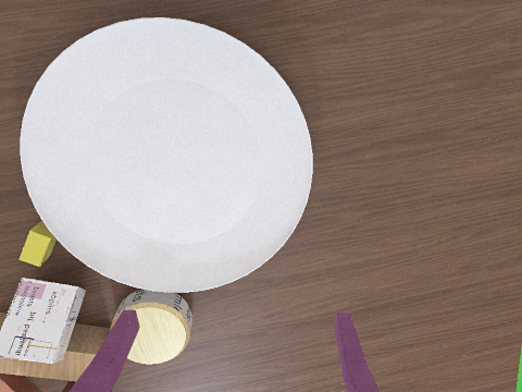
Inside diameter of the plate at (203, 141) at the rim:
27 centimeters
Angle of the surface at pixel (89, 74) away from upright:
72°
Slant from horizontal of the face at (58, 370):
0°
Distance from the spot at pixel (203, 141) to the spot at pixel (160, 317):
19 centimeters
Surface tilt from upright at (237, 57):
66°
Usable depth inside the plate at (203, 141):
2 centimeters
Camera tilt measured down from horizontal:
69°
